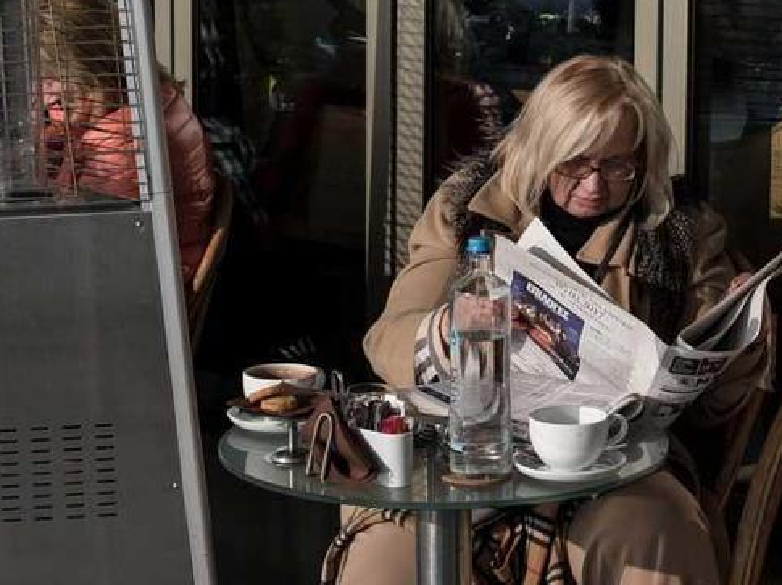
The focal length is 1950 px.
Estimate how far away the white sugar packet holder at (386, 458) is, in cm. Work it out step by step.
Opposite edges: (385, 433), (385, 487)
Actual size: about 7.7 cm
Size in pixels = 487 - 433 = 54 px
Depth = focal length * actual size / size in pixels = 1950 * 7.7 / 54 = 278.1 cm
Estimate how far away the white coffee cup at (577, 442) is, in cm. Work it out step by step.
Opposite edges: (527, 430), (627, 430)
Actual size: about 14.4 cm
Size in pixels = 627 - 527 = 100 px
Depth = focal length * actual size / size in pixels = 1950 * 14.4 / 100 = 280.8 cm
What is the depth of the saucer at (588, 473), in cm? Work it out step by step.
Opposite edges: (513, 465), (627, 463)
Actual size: about 16.6 cm
Size in pixels = sqrt((627 - 513)^2 + (465 - 463)^2) = 114 px
Depth = focal length * actual size / size in pixels = 1950 * 16.6 / 114 = 283.9 cm
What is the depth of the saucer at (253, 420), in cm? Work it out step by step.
Opposite edges: (225, 414), (287, 430)
Actual size: about 9.9 cm
Size in pixels = sqrt((287 - 225)^2 + (430 - 414)^2) = 64 px
Depth = focal length * actual size / size in pixels = 1950 * 9.9 / 64 = 301.6 cm
